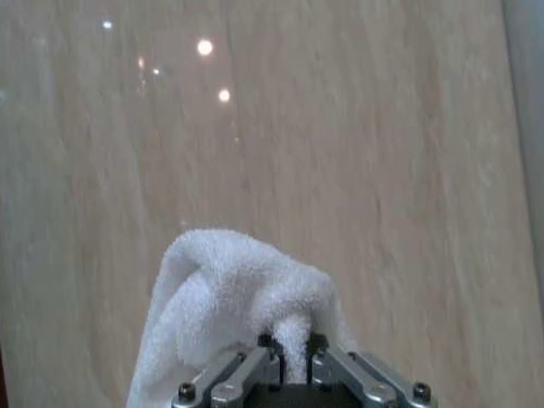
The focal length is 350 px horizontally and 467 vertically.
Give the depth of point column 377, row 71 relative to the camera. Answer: I'd say 30.0 cm.
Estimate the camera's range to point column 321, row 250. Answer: I'd say 29.1 cm.
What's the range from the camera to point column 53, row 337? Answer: Approximately 28.5 cm.
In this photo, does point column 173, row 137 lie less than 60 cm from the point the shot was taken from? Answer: yes
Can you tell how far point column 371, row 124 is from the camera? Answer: Close to 29.7 cm.
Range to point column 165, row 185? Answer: It's about 29.3 cm away.
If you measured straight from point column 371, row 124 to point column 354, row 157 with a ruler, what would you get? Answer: That's roughly 2.5 cm.
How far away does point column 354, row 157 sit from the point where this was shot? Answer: It's about 29.5 cm away.
